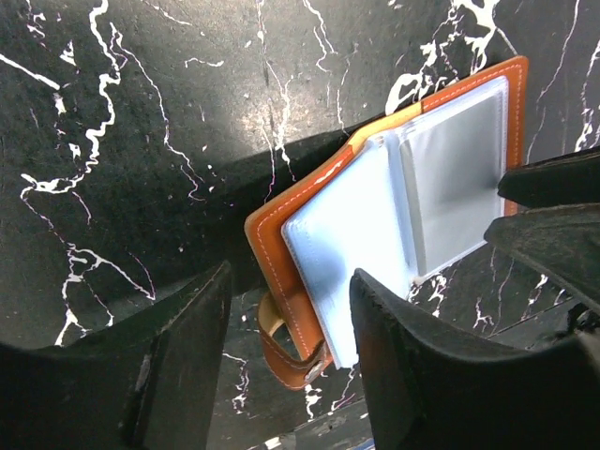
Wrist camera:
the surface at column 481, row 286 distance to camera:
255 millimeters
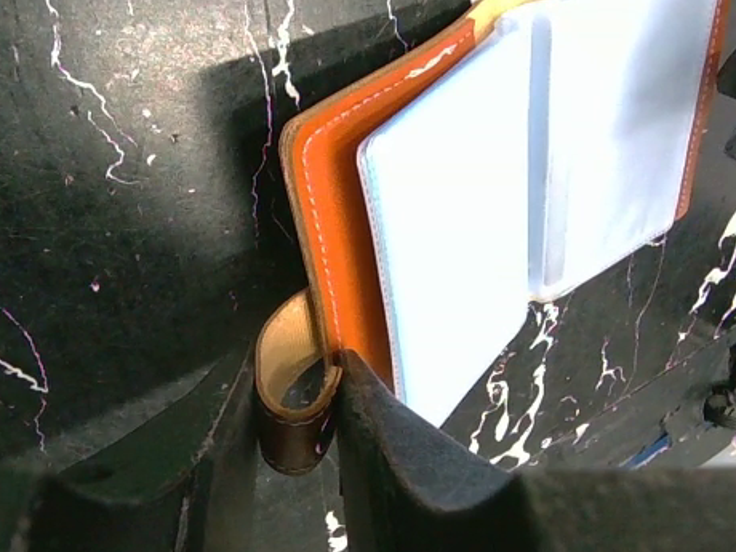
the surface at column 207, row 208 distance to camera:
132 millimeters
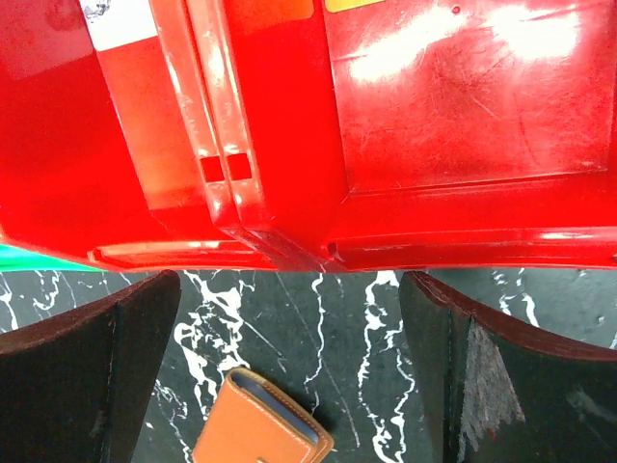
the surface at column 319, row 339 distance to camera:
218 millimeters
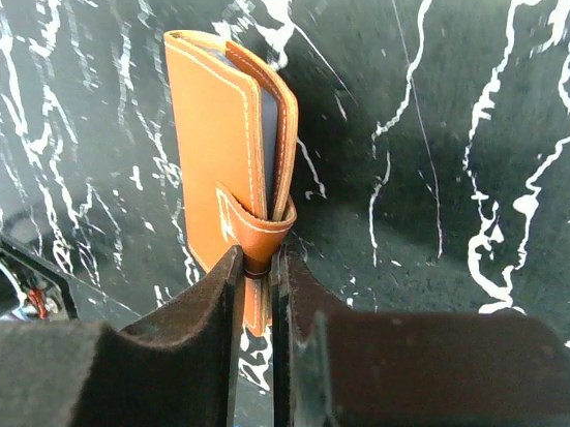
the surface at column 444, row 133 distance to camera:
145 millimeters
